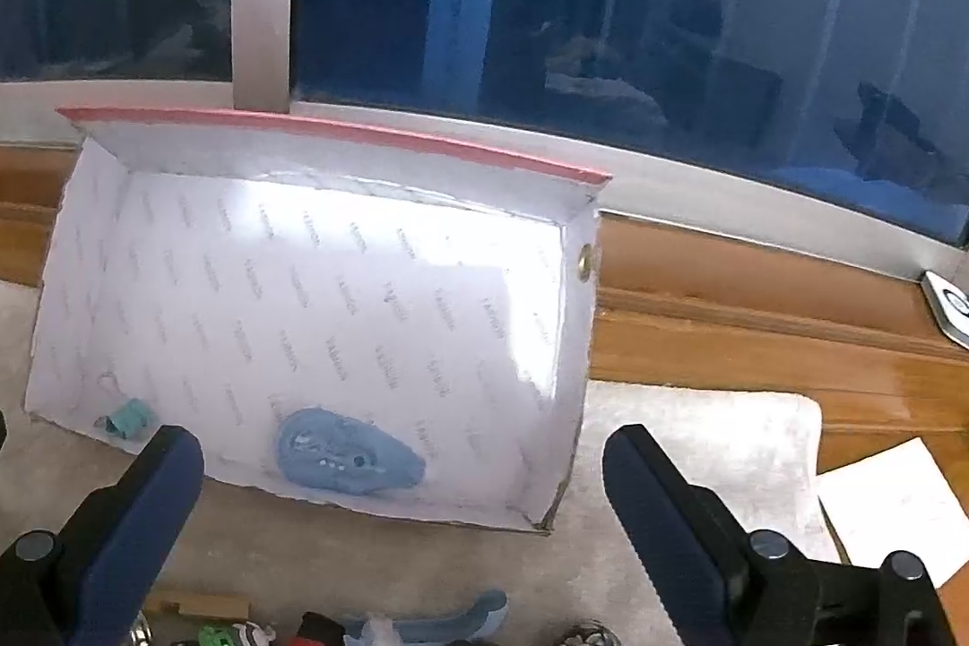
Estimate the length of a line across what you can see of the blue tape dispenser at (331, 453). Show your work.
Actual size ≈ 7.6 cm
Edge pixels: (276, 435), (419, 483)
Apparent size = √((419 − 276)² + (483 − 435)²) = 151 px
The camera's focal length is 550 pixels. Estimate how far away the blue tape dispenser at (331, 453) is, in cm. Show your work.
Depth = focal length × actual size ÷ apparent size = 550 × 7.6 ÷ 151 = 27.7 cm
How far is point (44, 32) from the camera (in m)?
0.369
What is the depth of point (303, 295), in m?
0.293
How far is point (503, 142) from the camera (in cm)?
35.6
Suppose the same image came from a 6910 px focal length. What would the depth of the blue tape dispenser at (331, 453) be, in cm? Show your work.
Depth = focal length × actual size ÷ apparent size = 6910 × 7.6 ÷ 151 = 347.8 cm
